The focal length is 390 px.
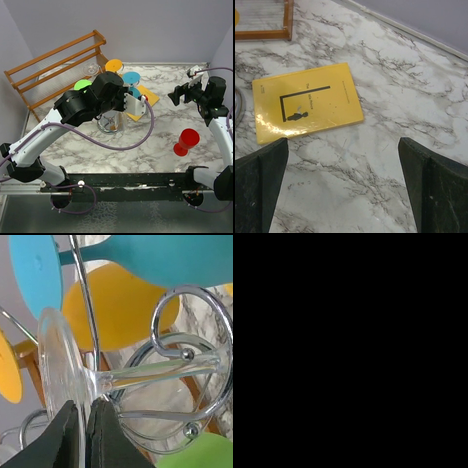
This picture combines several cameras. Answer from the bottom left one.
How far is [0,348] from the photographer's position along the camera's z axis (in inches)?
11.42

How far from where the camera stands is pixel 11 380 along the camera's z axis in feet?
0.976

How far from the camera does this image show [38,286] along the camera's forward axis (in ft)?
0.777

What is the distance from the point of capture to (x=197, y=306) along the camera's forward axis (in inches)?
22.13

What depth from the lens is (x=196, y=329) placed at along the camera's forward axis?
0.571 meters

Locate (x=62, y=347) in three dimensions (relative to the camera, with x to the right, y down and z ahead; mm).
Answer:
(-24, -2, 170)

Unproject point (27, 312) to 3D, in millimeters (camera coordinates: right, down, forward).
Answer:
(-165, -72, 724)

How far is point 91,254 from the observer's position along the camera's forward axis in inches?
9.69

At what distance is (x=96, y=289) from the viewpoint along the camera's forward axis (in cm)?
33.9

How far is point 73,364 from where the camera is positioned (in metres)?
0.165

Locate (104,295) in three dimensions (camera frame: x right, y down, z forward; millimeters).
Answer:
(-10, -47, 334)

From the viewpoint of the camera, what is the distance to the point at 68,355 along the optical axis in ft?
0.547

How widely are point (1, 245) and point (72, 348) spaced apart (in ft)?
1.837

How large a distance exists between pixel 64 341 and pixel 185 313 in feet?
1.419
